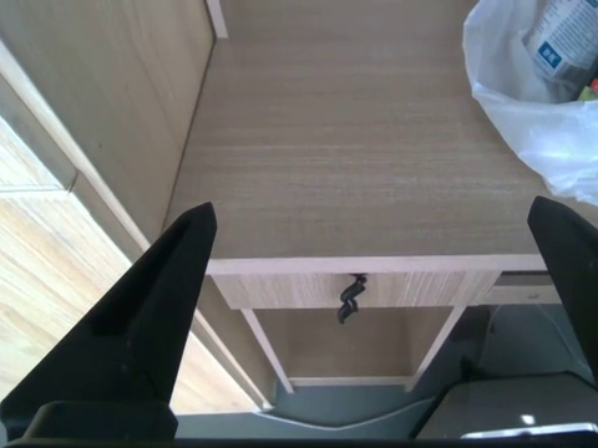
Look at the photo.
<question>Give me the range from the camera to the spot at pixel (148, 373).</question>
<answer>Roughly 90 mm from the viewpoint.</answer>
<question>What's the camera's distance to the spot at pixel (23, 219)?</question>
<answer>Roughly 287 mm from the viewpoint.</answer>
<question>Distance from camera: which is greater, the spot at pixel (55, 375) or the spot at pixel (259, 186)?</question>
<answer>It would be the spot at pixel (259, 186).</answer>
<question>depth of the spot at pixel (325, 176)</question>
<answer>Close to 386 mm.</answer>
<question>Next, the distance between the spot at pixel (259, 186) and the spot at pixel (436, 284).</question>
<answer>Straight line: 198 mm.</answer>
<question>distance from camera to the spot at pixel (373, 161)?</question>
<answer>Estimated at 392 mm.</answer>
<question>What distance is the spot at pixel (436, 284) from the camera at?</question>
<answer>Around 403 mm.</answer>
